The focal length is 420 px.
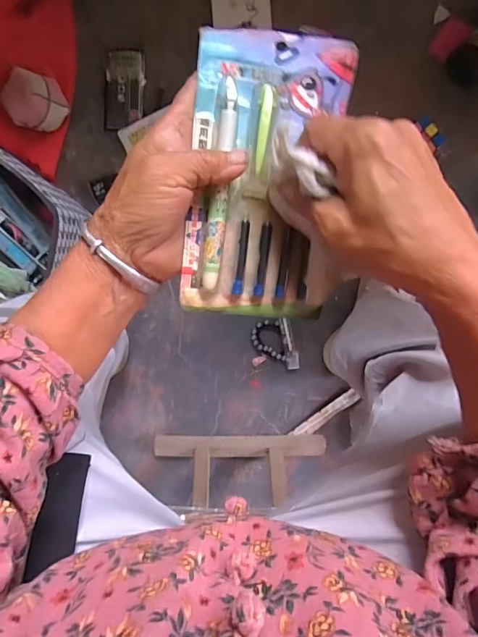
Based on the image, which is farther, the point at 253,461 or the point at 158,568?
the point at 253,461

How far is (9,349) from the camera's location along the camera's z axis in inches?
8.94

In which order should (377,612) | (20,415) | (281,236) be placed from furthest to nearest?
1. (281,236)
2. (20,415)
3. (377,612)

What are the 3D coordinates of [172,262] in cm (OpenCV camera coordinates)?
(-4.0, -3.4, 25.4)

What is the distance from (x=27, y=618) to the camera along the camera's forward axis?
0.192 meters

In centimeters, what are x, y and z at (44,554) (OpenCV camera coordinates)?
(-13.3, 16.2, 28.9)

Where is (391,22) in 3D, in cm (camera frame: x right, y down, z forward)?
(25.2, -48.8, 69.8)

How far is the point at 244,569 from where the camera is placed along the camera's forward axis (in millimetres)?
228

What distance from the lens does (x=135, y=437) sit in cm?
73.2

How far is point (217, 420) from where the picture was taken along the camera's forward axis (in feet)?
2.402

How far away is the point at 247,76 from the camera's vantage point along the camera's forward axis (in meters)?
0.257

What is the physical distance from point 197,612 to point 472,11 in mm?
887

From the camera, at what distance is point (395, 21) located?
27.41 inches

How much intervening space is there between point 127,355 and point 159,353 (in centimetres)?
5.7

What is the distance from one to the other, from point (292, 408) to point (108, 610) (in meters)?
0.561

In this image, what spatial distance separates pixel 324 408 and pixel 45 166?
0.618 meters

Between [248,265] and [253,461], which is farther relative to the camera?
[253,461]

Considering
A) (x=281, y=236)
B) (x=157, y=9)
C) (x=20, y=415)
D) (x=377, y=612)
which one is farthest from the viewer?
(x=157, y=9)

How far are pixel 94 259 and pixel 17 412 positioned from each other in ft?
0.307

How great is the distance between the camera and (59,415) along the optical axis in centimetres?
24.8

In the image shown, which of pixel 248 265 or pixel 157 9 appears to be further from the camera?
pixel 157 9

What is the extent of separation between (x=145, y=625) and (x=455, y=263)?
0.679ft

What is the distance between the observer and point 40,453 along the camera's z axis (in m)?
0.243
